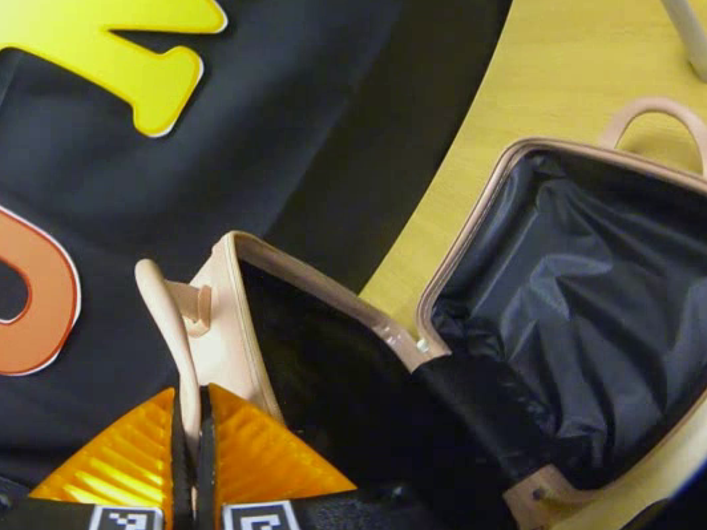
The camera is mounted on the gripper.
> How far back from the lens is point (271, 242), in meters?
0.47 meters.
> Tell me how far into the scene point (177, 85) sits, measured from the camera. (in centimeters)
36 centimeters.
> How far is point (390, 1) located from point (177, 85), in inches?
11 inches.
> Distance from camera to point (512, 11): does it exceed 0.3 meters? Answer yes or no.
Yes.
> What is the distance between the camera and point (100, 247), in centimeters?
40 centimeters.
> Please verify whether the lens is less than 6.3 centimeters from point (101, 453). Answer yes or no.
No.
